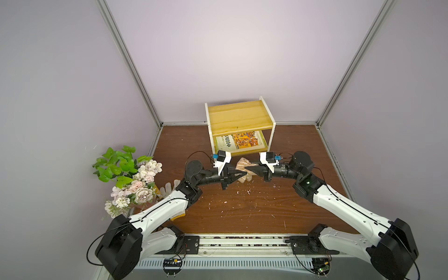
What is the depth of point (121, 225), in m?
0.427
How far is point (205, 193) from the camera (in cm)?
90.9
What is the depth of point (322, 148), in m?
1.148
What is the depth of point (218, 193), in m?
0.908
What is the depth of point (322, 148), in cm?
114.9
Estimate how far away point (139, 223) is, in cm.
44.6
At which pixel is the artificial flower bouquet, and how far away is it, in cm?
(134, 173), 66.1 cm
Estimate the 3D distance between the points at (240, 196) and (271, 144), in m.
0.317
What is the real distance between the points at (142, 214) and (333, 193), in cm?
56.5
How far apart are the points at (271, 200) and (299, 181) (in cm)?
34.8
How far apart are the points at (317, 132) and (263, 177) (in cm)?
76.3
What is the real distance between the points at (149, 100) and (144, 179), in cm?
61.9
